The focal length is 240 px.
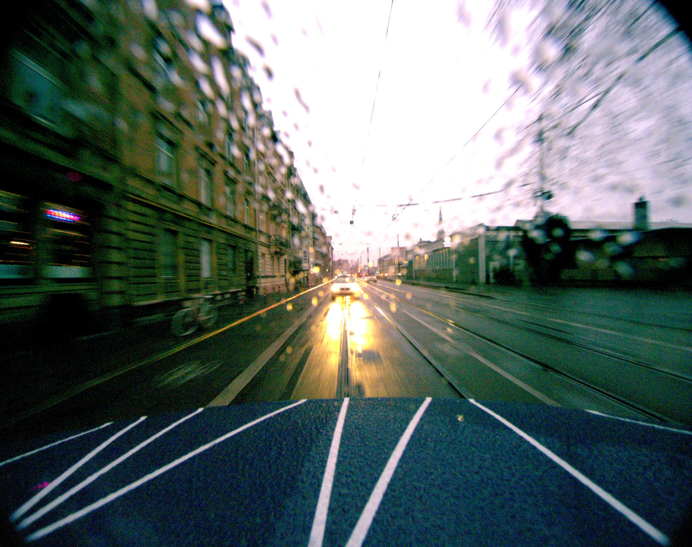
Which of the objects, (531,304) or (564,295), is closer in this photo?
(531,304)

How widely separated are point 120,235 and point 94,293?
180 centimetres

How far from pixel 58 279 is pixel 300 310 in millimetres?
7782

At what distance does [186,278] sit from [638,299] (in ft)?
64.0

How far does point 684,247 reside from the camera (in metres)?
14.8

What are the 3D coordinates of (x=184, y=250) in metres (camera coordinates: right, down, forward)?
(-6.84, -1.10, 10.23)

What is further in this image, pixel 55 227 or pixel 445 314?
pixel 445 314

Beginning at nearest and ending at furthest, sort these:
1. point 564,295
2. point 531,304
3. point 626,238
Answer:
point 531,304 → point 564,295 → point 626,238

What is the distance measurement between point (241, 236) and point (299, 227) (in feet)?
56.1

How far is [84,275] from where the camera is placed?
664 cm

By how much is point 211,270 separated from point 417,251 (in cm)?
3867

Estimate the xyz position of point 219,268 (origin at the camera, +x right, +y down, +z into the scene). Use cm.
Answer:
(-685, -43, 1299)

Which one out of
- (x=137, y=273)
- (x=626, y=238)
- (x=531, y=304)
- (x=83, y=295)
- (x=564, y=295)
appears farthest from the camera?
(x=626, y=238)

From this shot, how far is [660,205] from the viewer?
7776 millimetres

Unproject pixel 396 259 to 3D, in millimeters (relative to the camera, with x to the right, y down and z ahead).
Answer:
(12905, -4277, 63279)

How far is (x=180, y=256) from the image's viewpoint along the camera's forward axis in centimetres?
999

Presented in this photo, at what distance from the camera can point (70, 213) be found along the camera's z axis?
22.2ft

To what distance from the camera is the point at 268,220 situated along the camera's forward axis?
70.3 feet

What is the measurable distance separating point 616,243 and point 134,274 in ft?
88.2

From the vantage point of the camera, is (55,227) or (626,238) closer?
(55,227)

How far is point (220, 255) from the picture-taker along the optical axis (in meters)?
13.2

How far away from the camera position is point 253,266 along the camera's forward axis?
1815 centimetres

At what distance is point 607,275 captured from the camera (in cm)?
1721
